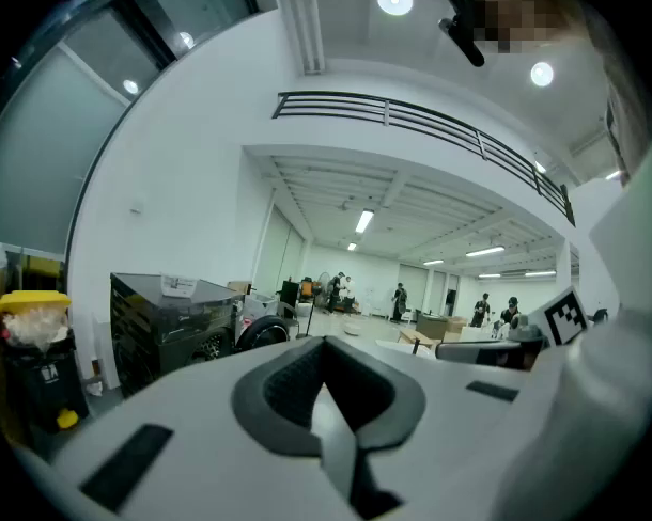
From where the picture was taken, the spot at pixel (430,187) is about two hundred seven centimetres away.
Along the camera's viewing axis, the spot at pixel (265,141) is one hundred fifty-six centimetres out.
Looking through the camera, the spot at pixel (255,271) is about two hundred fifty-seven centimetres away.
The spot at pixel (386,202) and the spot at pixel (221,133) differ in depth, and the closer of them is the spot at pixel (221,133).
